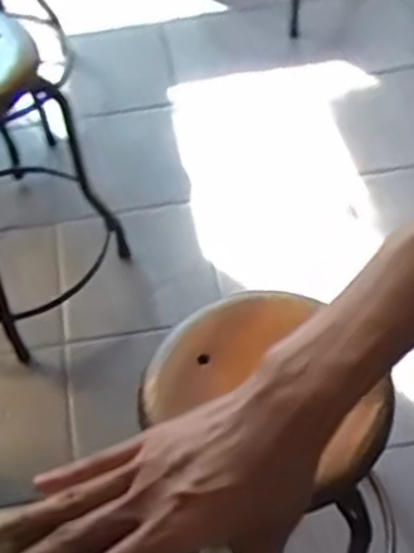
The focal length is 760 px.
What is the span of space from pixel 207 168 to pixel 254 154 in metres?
0.102

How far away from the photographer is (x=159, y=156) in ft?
5.178

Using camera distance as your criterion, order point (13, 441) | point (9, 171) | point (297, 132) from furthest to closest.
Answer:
point (297, 132) > point (9, 171) > point (13, 441)

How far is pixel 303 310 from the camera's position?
809mm

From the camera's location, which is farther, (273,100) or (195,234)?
(273,100)

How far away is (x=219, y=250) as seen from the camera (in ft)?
4.754

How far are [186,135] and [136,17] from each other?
1.431ft

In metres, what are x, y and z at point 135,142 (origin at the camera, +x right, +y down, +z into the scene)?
(-0.146, -0.267, 1.569)

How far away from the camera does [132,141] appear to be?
157.0cm

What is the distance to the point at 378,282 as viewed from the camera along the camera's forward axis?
0.389m

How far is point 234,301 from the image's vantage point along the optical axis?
80.7cm

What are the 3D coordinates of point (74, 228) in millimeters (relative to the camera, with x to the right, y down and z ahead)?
(-254, -91, 1469)

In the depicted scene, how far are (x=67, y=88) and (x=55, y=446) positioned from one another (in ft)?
2.990

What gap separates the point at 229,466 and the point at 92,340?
3.178 ft

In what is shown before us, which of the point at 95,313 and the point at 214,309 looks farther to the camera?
the point at 95,313

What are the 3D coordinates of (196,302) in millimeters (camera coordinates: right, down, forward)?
(-19, 50, 1414)

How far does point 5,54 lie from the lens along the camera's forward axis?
3.475 ft

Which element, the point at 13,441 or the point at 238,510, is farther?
the point at 13,441

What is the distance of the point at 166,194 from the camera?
153.0 centimetres

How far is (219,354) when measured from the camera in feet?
2.576

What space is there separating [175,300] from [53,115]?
0.458 metres

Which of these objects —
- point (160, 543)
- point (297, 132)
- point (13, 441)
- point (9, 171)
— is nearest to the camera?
point (160, 543)

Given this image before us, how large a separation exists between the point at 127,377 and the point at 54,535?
92.9cm
